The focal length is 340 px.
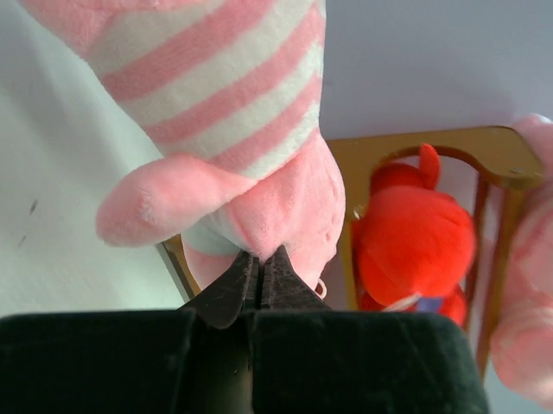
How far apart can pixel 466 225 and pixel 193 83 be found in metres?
0.262

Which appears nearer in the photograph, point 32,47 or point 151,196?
point 151,196

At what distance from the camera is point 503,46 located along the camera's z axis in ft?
1.082

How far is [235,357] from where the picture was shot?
54 millimetres

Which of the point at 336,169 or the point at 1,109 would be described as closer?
the point at 336,169

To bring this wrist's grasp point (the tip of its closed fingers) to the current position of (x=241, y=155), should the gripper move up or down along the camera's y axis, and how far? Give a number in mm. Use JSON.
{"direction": "up", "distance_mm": 35}

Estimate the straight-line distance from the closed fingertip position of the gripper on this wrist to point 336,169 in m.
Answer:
0.048

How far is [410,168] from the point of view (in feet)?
1.093

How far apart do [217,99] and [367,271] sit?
0.237 m

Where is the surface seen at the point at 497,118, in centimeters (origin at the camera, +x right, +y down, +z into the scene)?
(23.9, -10.2, 36.6)

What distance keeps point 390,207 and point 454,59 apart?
18.5 cm

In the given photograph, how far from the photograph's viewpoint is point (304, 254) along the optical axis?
0.148 metres

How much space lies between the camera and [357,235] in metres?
0.300

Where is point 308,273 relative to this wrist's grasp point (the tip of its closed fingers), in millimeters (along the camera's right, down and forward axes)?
(19, 12, 5)

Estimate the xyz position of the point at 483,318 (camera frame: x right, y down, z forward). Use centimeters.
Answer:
(22.0, 11.5, 35.9)

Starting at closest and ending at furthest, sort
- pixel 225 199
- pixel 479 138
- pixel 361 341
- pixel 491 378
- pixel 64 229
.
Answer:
pixel 361 341 → pixel 225 199 → pixel 64 229 → pixel 479 138 → pixel 491 378

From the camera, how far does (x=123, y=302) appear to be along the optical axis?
0.814ft

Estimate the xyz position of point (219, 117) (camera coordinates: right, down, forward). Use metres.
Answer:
(-0.018, -0.029, 0.103)

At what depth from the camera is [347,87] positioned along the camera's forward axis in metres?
0.395

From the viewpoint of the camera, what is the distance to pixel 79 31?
8.8 cm

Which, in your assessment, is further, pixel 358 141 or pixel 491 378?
pixel 491 378

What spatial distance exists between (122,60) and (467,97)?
377mm

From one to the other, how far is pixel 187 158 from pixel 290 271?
48 mm

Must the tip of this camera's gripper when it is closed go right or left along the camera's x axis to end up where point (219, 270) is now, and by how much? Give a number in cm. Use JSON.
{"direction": "left", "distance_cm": 1.9}

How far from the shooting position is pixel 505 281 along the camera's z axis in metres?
0.323

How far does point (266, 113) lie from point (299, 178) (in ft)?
0.099

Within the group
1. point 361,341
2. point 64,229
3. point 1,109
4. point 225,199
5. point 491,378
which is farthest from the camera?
point 491,378
